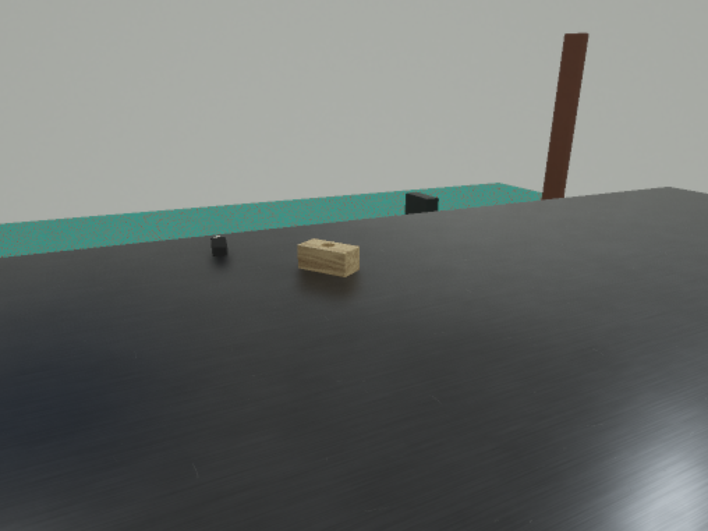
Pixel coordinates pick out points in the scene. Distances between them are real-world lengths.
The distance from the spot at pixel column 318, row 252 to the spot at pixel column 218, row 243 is 0.135 meters.
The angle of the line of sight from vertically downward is 73°.
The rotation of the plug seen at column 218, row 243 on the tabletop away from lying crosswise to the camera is 76°.
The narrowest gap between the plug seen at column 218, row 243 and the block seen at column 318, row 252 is 0.093 meters.
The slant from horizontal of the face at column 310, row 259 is 90°.
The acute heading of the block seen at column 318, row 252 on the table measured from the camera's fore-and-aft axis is 61°.
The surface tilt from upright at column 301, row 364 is 90°.
